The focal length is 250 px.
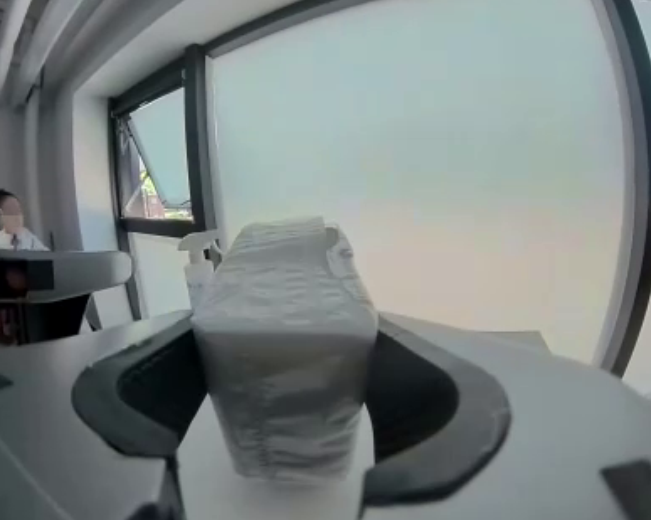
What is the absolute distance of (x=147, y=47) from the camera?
2.218 ft

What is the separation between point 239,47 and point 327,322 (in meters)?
1.195

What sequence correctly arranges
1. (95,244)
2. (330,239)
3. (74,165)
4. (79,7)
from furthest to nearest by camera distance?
(95,244), (74,165), (79,7), (330,239)

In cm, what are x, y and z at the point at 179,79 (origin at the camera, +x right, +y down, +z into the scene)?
(-68.3, -81.9, 86.7)

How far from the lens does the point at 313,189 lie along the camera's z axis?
2.971 ft

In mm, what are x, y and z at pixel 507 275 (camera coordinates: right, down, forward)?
(589, 74, 775)

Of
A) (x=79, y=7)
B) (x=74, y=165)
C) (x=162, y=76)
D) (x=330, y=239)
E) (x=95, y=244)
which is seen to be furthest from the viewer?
(x=95, y=244)

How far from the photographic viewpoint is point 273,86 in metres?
0.811

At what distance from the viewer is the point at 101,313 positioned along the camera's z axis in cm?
140.4

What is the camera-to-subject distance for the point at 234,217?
1.087 meters

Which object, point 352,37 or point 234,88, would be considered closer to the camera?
point 352,37

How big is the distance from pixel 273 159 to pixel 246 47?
511 millimetres

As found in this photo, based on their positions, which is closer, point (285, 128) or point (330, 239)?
point (330, 239)

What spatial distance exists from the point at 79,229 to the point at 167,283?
2.212 feet

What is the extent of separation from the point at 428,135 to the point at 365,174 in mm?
236

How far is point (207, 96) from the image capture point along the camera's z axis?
2.918ft

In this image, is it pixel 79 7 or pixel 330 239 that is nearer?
pixel 330 239

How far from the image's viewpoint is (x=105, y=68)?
72.4 centimetres

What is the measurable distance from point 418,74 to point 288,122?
488 mm

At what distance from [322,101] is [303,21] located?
13.22 inches

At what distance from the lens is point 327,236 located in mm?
126

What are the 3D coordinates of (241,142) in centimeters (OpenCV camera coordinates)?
(-35.0, -48.6, 94.5)

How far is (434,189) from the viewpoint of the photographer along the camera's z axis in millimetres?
763
